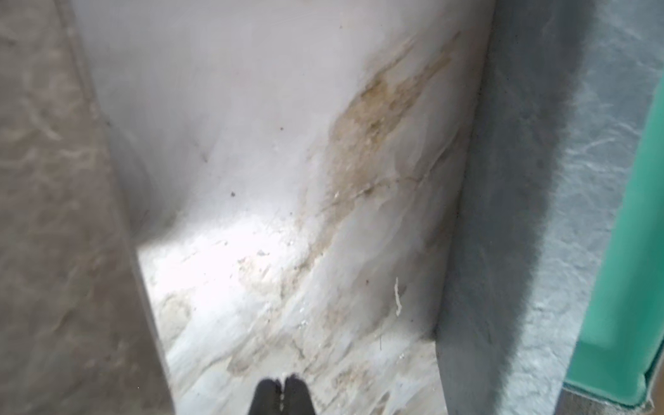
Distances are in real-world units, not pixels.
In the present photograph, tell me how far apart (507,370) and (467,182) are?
5.8 cm

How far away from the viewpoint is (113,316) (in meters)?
0.074

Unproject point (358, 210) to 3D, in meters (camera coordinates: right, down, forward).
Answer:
(0.008, 0.000, 0.140)

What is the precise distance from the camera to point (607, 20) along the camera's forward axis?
3.71 inches

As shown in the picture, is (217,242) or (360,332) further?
(360,332)

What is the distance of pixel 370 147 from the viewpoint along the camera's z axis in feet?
0.434

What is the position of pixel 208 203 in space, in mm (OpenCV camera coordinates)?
(-32, -1, 107)

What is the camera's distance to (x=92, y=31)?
7.6 cm

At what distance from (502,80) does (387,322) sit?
92 mm

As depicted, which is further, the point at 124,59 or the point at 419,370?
the point at 419,370

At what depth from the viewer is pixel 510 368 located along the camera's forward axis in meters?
0.134

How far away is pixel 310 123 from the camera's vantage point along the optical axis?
11.6cm

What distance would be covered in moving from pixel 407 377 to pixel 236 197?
0.407ft

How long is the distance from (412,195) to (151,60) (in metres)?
0.097

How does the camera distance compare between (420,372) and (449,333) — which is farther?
(420,372)

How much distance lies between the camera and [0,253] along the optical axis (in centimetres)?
5.9

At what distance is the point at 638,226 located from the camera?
0.517 feet

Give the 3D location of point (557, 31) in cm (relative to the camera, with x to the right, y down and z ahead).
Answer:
(5.3, -4.0, 10.6)

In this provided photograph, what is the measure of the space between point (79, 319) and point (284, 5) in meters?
0.076

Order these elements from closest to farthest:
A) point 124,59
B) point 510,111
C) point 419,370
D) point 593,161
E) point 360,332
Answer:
point 124,59
point 593,161
point 510,111
point 360,332
point 419,370

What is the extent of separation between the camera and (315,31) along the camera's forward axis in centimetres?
10.5

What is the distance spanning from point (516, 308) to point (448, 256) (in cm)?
5.0

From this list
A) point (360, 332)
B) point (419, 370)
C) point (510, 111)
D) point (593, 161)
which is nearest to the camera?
point (593, 161)
